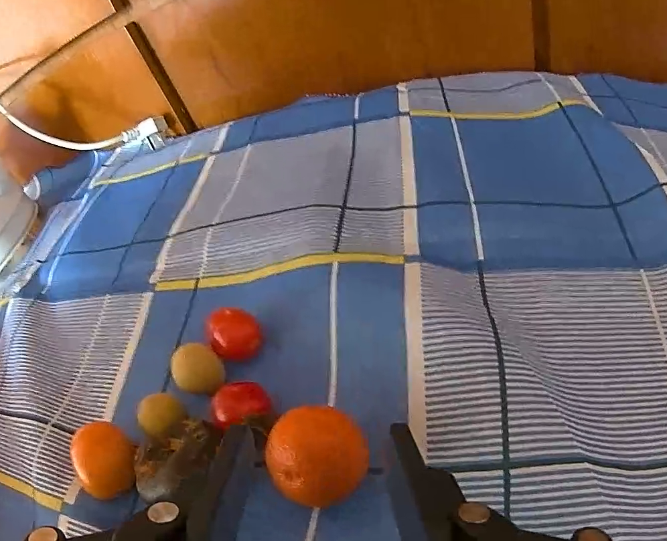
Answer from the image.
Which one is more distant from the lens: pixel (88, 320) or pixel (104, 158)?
Comparing how far pixel (88, 320) and pixel (104, 158) are from the camera, the farther is pixel (104, 158).
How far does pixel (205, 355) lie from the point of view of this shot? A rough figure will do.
From the look of it, pixel (205, 355) is 0.19 m from the camera.
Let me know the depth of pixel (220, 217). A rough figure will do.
In this image, the depth of pixel (220, 217) is roughly 0.28 m.
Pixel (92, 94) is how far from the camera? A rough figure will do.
Along the camera's viewing axis, pixel (92, 94) is 0.39 m out.
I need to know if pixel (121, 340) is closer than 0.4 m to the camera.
yes
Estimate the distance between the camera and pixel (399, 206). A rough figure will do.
From the lens, pixel (399, 206) is about 0.24 m away.
